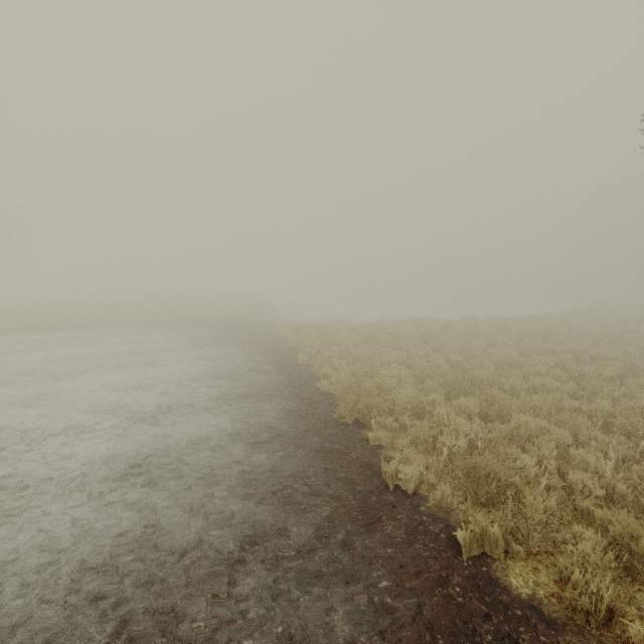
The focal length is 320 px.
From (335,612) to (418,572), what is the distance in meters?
0.96

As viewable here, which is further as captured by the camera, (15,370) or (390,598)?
(15,370)

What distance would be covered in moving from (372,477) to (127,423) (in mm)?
5252

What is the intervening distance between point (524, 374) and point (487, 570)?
7204 millimetres

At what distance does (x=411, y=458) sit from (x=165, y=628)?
12.2 feet

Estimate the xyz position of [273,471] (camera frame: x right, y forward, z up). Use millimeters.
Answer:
(-773, 5098, -2366)

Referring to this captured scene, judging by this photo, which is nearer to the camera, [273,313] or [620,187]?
[273,313]

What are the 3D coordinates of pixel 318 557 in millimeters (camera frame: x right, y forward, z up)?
(-39, 3539, -2593)

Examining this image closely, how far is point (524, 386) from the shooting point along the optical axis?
25.0 feet

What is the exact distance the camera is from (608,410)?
655cm

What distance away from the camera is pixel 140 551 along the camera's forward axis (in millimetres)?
3627

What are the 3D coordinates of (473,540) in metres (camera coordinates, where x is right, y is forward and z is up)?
(1.66, 3.53, -2.40)

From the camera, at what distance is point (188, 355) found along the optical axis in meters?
12.4

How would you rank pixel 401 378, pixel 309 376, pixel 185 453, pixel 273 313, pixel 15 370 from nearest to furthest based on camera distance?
pixel 185 453
pixel 401 378
pixel 309 376
pixel 15 370
pixel 273 313

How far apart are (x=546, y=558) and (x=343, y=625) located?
91.5 inches

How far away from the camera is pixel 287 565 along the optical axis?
3.45m

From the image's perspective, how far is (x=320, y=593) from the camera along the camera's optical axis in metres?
3.14

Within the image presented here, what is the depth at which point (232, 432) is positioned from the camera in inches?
251

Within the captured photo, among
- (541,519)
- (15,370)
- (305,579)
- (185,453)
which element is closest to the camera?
(305,579)

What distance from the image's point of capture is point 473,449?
5.64 meters

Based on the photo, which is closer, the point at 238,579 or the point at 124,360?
the point at 238,579
